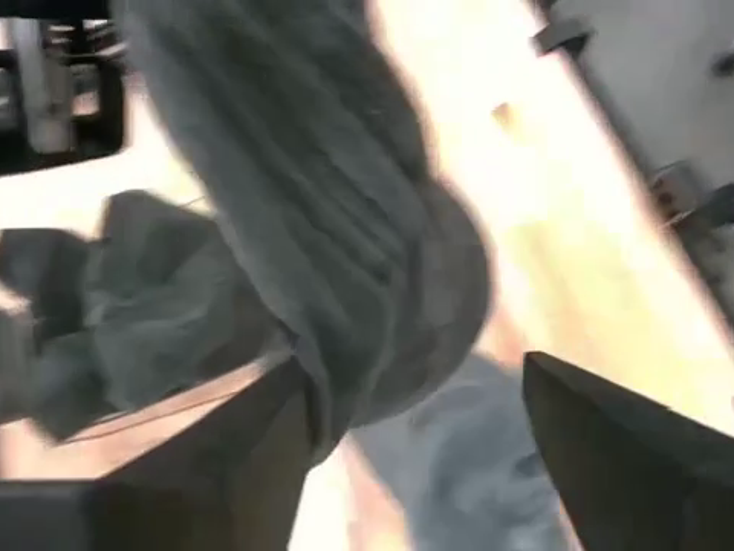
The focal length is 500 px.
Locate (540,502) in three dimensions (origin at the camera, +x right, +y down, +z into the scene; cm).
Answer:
(12.3, 16.1, 34.6)

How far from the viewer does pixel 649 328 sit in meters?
0.449

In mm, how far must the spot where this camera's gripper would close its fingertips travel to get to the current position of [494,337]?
379

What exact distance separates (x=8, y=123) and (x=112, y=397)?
0.827 ft

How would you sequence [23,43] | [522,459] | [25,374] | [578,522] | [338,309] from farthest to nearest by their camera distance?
[25,374]
[522,459]
[23,43]
[338,309]
[578,522]

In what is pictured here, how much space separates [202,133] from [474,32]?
55.9 cm

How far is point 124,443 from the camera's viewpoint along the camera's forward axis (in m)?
0.500

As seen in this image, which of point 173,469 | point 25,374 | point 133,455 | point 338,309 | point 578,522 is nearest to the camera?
point 173,469

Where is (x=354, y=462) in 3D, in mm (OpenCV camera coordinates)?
(-12, 175, 459)

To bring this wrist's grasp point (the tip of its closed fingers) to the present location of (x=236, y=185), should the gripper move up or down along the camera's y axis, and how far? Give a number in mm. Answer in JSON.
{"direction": "up", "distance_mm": 38}

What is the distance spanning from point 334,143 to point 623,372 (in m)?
0.429

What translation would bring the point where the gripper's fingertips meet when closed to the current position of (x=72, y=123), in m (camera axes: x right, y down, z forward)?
(-0.114, -0.074, 0.064)

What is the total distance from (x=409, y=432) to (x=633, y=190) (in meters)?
0.325

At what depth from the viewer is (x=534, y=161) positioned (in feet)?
1.684

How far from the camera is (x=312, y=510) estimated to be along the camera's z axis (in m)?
0.454

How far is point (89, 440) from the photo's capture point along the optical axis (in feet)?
1.664

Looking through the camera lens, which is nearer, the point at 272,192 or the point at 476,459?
the point at 272,192

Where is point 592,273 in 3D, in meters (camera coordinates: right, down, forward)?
(0.216, -0.002, 0.472)

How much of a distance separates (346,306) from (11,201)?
0.663 meters

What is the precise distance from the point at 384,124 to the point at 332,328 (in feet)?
0.150

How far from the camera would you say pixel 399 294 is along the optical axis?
11.4 cm

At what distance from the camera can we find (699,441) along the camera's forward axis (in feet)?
0.209

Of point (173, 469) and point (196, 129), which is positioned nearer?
point (173, 469)

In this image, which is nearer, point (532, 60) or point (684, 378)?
point (684, 378)

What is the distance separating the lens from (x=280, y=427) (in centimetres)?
7.9

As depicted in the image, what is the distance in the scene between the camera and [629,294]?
460 mm

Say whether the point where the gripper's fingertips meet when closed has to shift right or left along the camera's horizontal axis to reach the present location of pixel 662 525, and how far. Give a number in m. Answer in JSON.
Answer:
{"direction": "right", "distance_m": 0.028}
